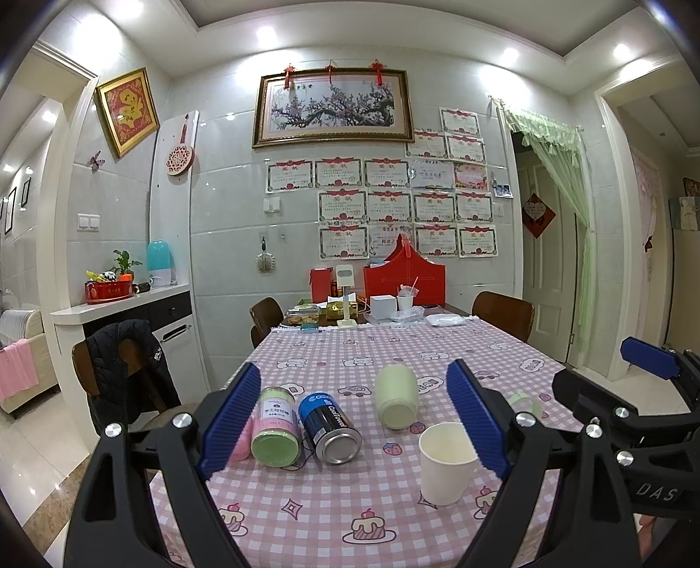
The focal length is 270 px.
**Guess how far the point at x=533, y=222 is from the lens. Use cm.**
207.2 centimetres.

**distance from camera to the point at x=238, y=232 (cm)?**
147.2 centimetres.

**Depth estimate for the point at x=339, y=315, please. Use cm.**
112.1 centimetres.

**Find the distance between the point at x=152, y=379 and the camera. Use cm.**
85.4 centimetres.

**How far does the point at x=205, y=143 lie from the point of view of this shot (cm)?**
137.9 centimetres.

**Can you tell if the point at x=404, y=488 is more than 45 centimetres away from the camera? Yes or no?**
No.

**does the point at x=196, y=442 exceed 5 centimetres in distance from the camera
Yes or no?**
Yes.

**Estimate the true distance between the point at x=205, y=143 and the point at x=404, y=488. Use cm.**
194.6 centimetres.

